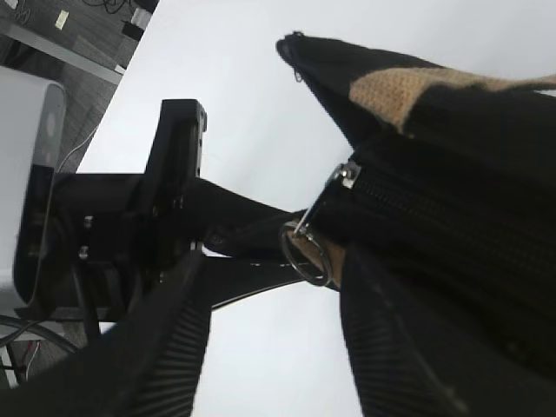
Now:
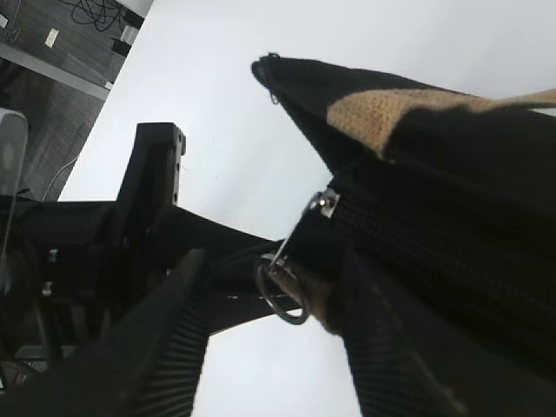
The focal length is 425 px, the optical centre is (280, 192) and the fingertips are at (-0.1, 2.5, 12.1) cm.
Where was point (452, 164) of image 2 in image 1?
[469, 139]
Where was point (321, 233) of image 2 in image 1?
[341, 202]
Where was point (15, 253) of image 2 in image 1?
[52, 220]
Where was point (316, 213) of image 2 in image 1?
[338, 184]
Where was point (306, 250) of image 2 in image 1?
[326, 218]
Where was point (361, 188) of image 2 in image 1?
[381, 160]
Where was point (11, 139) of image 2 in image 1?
[54, 108]
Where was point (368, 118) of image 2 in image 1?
[390, 94]
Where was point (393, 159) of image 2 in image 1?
[412, 133]
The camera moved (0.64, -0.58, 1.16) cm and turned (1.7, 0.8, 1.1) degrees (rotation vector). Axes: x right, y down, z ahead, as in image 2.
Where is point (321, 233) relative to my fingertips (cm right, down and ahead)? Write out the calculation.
Same point in image 1: (341, 202)
Lens distortion: small
With the camera's turn undone = (341, 202) rotated by (-1.7, -0.8, -1.1) degrees = (335, 213)
Disparity in y = 213 - 233 = -20 px
Pixels from centre = 213 - 192 = 21 px
Depth = (focal length × move down - pixels from centre × move ahead) / disparity = (425 × (-0.58) - 21 × 1.16) / (-20) = (-246.5 - 24.36) / (-20) = -270.86 / (-20) = 13.5 cm
Right of the camera = (x - centre x) × depth / focal length = (321 - 280) × 13.5 / 425 = 1.3 cm
Down from the camera = (y - centre y) × depth / focal length = (233 - 192) × 13.5 / 425 = 1.3 cm
Offset = (right, down, depth) - fingertips = (1.3, 1.3, 13.5) - (-0.1, 2.5, 12.1) = (1.4, -1.2, 1.4) cm
Would closing now pinch that exact spot? no
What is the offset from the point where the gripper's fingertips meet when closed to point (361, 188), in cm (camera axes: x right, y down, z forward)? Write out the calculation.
Same point in image 1: (381, 160)
Lens distortion: small
With the camera's turn undone = (381, 160) rotated by (-1.7, -0.8, -1.1) degrees = (374, 171)
Disparity in y = 171 - 188 = -17 px
Pixels from centre = 171 - 192 = -21 px
Depth = (focal length × move down - pixels from centre × move ahead) / disparity = (425 × (-0.58) - (-21) × 1.16) / (-17) = (-246.5 - (-24.36)) / (-17) = -222.14 / (-17) = 13.1 cm
Right of the camera = (x - centre x) × depth / focal length = (361 - 280) × 13.1 / 425 = 2.5 cm
Down from the camera = (y - centre y) × depth / focal length = (188 - 192) × 13.1 / 425 = -0.1 cm
Offset = (right, down, depth) - fingertips = (2.5, -0.1, 13.1) - (-0.1, 2.5, 12.1) = (2.6, -2.6, 1.0) cm
Would closing now pinch that exact spot? no
